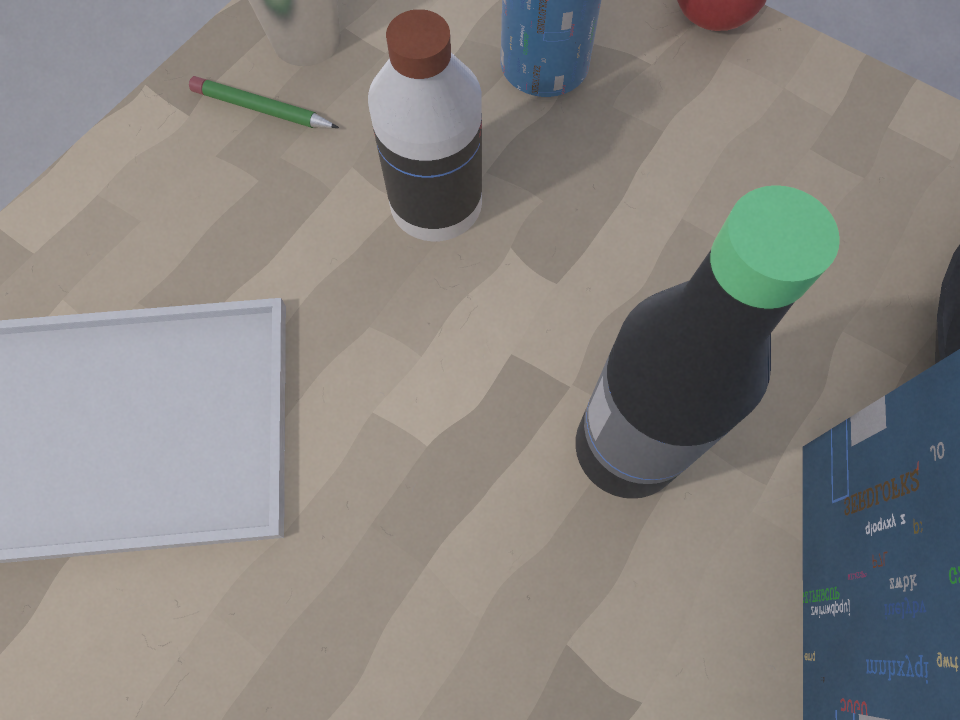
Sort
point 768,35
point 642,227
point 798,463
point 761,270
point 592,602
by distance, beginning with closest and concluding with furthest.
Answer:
point 761,270, point 592,602, point 798,463, point 642,227, point 768,35

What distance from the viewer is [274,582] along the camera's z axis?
391 millimetres

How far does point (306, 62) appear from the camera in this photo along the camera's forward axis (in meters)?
0.51

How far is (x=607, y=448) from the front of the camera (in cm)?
34.8

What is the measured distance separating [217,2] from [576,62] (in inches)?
63.65

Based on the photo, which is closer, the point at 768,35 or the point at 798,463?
the point at 798,463

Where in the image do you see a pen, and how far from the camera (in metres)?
(258, 103), 0.492 metres

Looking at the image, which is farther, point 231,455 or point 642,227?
point 642,227

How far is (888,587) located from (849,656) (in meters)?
0.04

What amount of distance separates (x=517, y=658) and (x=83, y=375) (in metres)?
0.29

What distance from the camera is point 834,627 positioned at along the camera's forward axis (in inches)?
13.64

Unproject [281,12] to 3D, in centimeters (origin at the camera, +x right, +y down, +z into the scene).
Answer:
(-12.5, -21.8, 46.5)

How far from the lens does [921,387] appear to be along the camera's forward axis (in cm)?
30.1

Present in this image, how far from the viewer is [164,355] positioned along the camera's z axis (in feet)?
1.43

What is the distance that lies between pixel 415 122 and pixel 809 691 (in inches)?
13.44

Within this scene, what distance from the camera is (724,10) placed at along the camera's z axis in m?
0.49

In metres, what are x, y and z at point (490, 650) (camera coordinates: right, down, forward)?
(0.005, 0.149, 0.379)

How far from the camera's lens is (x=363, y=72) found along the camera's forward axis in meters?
0.51
